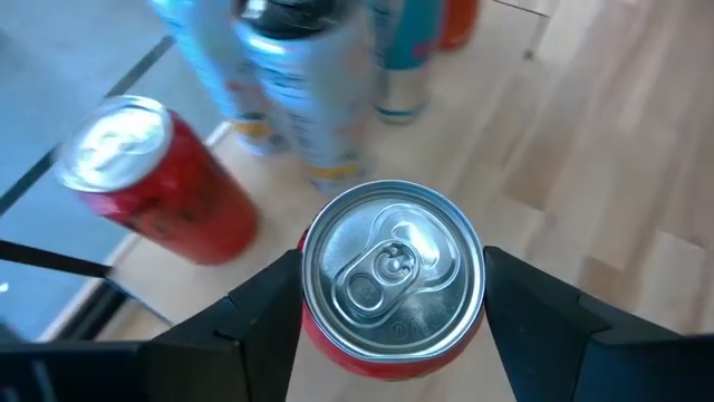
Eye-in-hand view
If the end effector travels 14cm straight along where it's pointed, does it stop short of the white can at (199,20)? no
To have my jaws aim straight at the white can at (199,20), which way in my camera view: up or down? up
Identify whether the white can at (199,20) is left or right of the gripper in the image. left
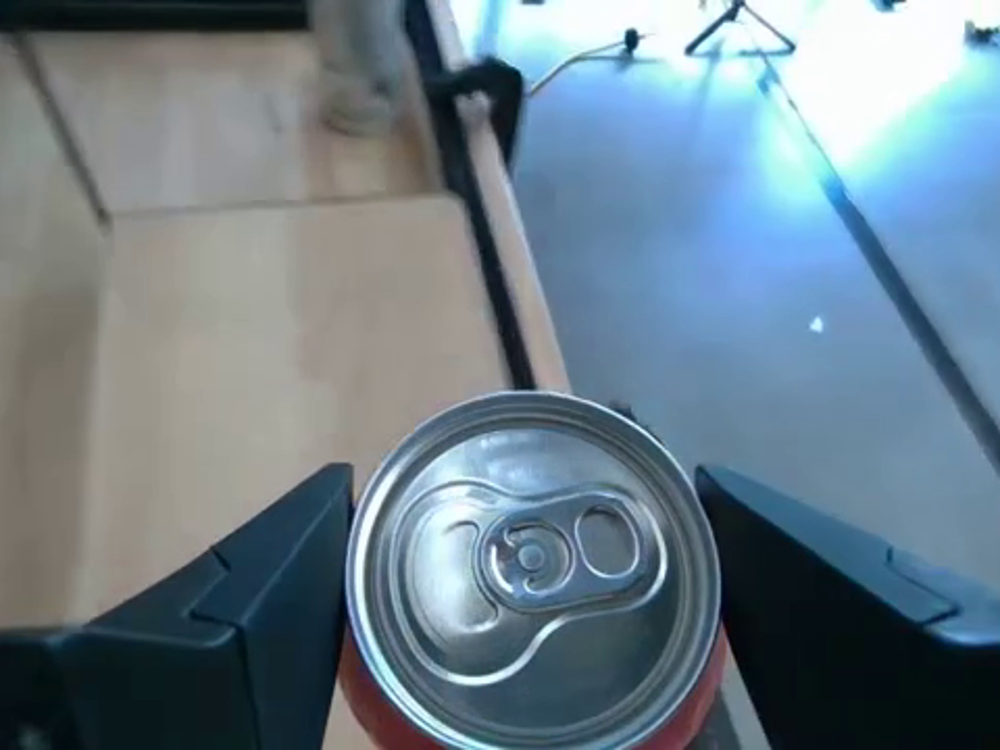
To have my jaws aim straight at the red cola can, which way in my camera view: up or down? down
